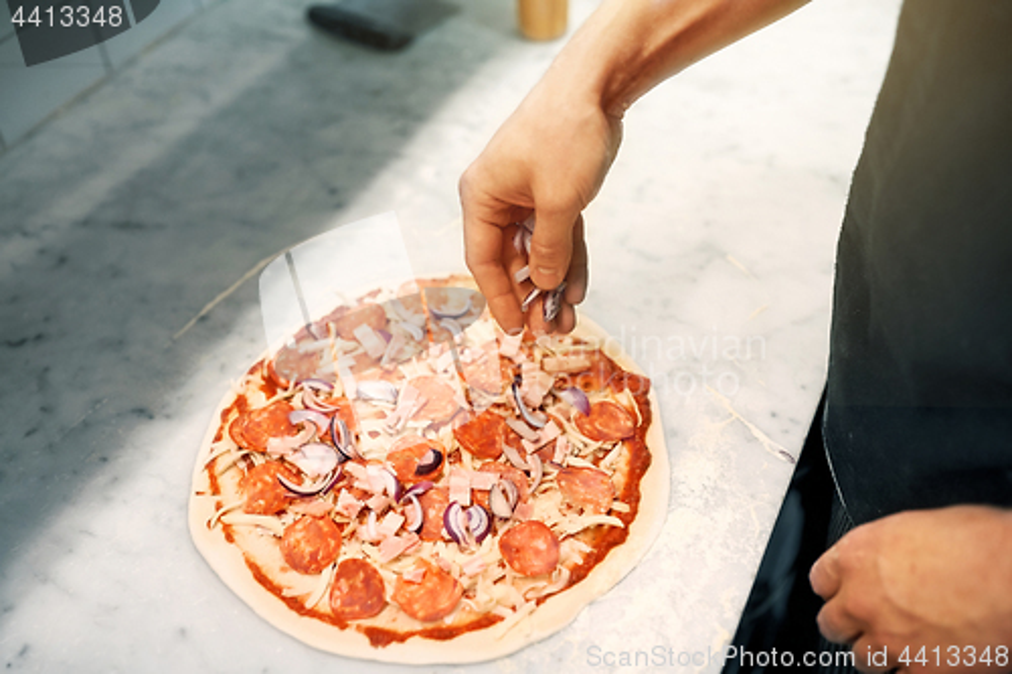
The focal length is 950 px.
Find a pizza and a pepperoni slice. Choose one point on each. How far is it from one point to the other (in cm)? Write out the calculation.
Pizza: pixel (430, 478), depth ≈ 63.4 cm
Pepperoni slice: pixel (428, 594), depth ≈ 57.9 cm
Offset across the image ≈ 6.2 cm
Depth offset = 63.4 - 57.9 = 5.5 cm
Straight-line distance = √(offset across the image² + depth offset²) = √(6.2² + 5.5²) = 8.3 cm
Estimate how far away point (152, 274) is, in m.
0.80
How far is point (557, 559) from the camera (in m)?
0.59
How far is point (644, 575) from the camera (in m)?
0.61
